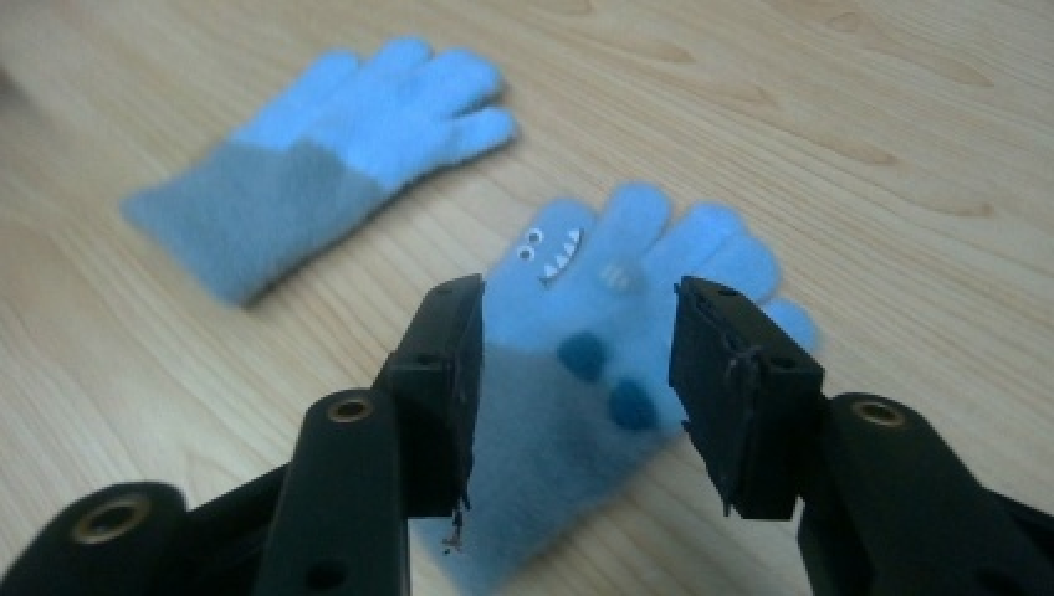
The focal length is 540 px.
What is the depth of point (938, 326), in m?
0.162
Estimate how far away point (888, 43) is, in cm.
21.7
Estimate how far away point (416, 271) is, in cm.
17.7
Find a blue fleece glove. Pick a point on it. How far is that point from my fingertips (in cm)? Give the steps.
Where the fingertips would meet: pixel (568, 329), depth ≈ 11.2 cm
Blue fleece glove: pixel (379, 120), depth ≈ 18.9 cm
Forward = object depth - fingertip depth = 18.9 - 11.2 = 7.7 cm
Right of the fingertips ≈ -6.0 cm
Down from the fingertips ≈ -6.9 cm
Total distance = sqrt(forward^2 + right^2 + down^2) = sqrt(7.7^2 + (-6.0)^2 + (-6.9)^2) = 12.0 cm
